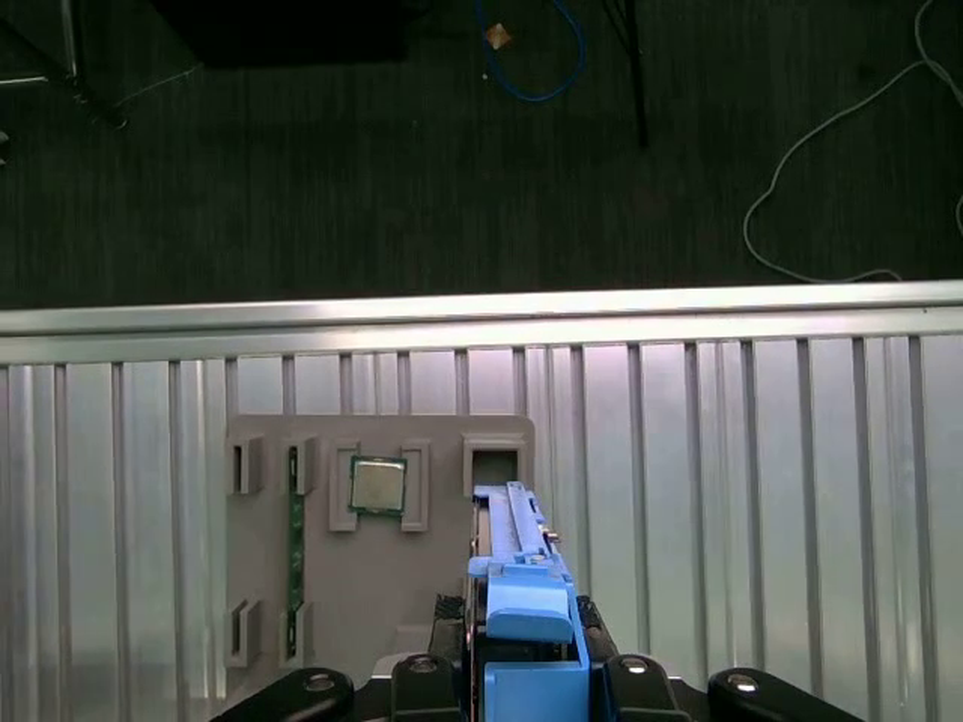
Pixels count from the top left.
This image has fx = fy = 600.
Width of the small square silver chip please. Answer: approx. 3.5 cm
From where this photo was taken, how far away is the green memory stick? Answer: approx. 38.5 cm
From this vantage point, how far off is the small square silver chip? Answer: approx. 38.5 cm
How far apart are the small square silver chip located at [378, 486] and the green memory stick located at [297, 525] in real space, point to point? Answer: approx. 5.9 cm
